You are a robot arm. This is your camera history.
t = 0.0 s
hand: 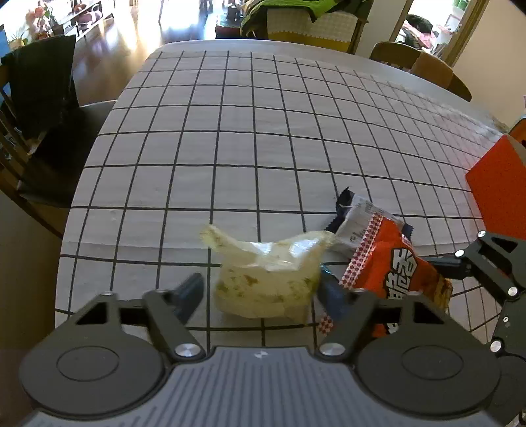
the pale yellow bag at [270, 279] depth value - 12.6 centimetres
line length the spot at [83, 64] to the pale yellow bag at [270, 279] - 284.9 centimetres
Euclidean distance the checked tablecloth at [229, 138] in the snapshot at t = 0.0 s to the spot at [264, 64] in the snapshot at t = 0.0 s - 18.0 centimetres
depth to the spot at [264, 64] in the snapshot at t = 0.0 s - 32.5 centimetres
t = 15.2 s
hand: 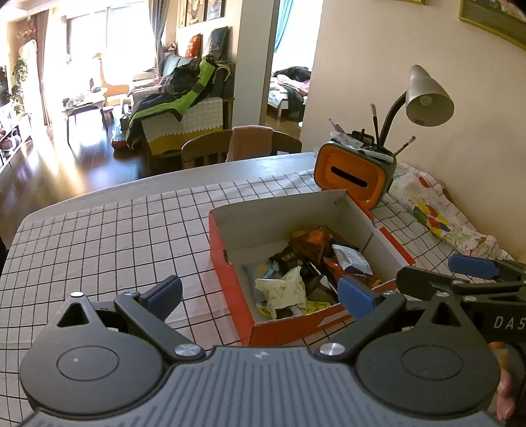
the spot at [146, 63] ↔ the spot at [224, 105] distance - 281.5 centimetres
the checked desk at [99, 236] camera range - 44.0 centimetres
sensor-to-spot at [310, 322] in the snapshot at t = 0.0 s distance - 16.8 centimetres
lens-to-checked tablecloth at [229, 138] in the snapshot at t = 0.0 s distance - 24.0 centimetres
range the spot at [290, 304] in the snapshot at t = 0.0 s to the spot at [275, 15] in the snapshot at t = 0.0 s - 179.7 centimetres
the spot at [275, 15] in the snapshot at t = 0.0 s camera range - 123.1 centimetres
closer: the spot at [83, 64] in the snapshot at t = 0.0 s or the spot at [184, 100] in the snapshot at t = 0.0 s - The spot at [184, 100] in the snapshot at t = 0.0 s
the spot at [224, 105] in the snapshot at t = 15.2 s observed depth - 194.2 centimetres
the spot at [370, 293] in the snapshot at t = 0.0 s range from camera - 9.1 centimetres
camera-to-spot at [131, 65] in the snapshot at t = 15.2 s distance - 323.2 centimetres
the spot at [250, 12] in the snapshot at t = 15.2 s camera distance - 148.9 centimetres
